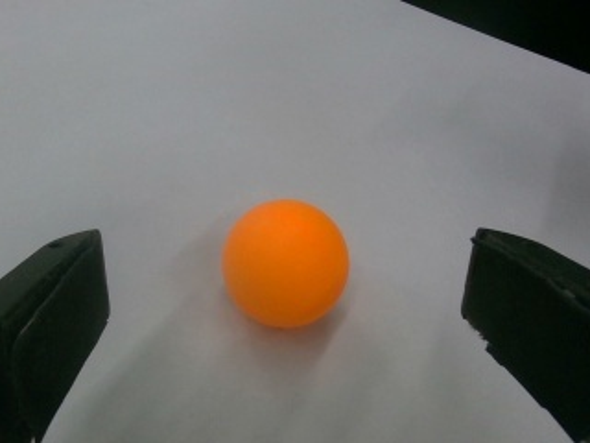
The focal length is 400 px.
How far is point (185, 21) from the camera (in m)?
0.283
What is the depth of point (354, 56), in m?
0.289
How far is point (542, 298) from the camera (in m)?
0.063
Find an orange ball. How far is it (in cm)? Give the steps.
Position in the image: (284, 257)
Edge pixels: (285, 200), (285, 327)
Apparent size = 327 - 200 = 127 px
Physical size ≈ 3.8 cm
Depth = focal length · physical size / apparent size = 400 · 3.8 / 127 = 12.0 cm
